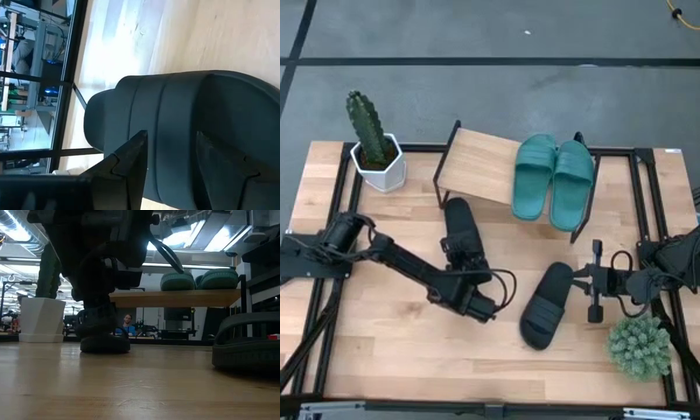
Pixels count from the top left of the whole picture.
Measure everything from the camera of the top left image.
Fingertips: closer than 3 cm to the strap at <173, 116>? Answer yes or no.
yes

